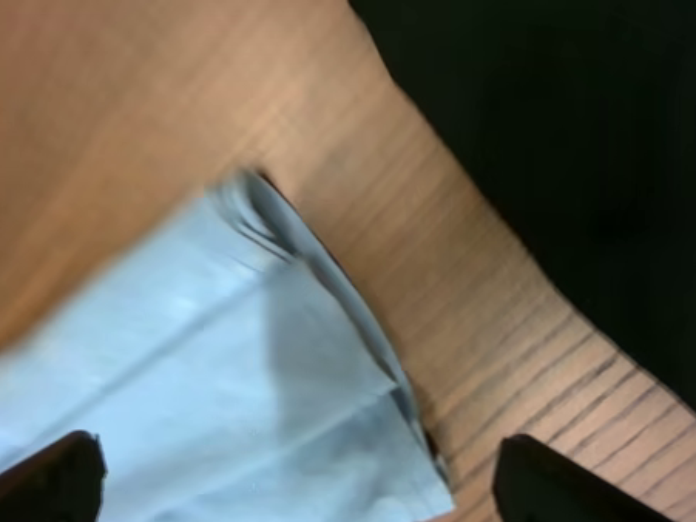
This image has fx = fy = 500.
Question: which direction should the robot hand go, and how much, to face the black garment at (608, 105) straight on
I need it in millimetres.
Answer: 94 millimeters right, 56 millimeters up

Question: Question for the scene: gripper goes 200 millimeters ahead in its facing direction — is the black garment at (608, 105) still beyond it?
Answer: No

